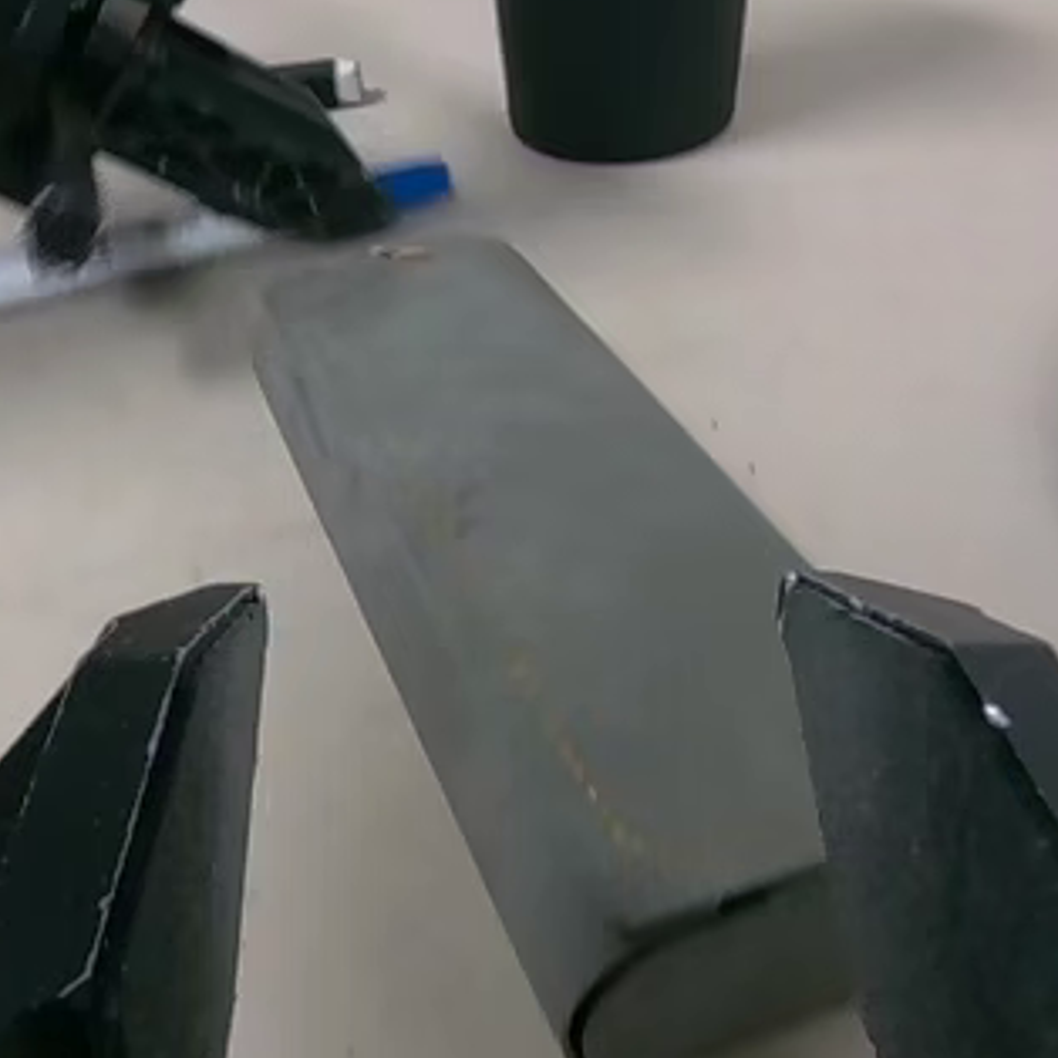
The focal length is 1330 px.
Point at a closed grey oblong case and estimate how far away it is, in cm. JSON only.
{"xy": [530, 614], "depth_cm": 17.4}
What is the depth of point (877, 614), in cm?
8.7
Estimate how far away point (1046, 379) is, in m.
0.243
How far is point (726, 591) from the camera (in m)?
0.173
